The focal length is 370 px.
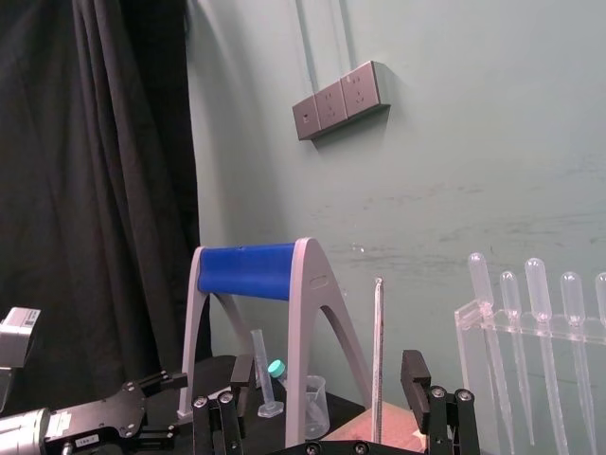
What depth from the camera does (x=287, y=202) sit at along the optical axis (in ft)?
3.505

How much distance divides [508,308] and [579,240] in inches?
11.94

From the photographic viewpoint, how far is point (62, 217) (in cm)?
110.9

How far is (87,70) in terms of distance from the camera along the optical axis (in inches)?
41.20

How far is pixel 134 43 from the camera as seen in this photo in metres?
1.188

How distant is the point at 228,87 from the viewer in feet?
3.946

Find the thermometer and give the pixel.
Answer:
(377, 359)

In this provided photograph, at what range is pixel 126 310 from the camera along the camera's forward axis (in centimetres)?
101.4

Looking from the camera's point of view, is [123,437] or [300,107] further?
[300,107]

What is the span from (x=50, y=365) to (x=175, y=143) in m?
0.772

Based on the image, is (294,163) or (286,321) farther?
(286,321)

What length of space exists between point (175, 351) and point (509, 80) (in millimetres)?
939

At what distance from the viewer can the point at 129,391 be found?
1.448ft

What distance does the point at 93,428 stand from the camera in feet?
1.260

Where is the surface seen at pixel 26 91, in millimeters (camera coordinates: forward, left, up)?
(1082, 822, 416)

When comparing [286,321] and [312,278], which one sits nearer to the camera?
[312,278]

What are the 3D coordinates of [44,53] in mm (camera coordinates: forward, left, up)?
(1113, 788, 542)

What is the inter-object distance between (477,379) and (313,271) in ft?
0.645
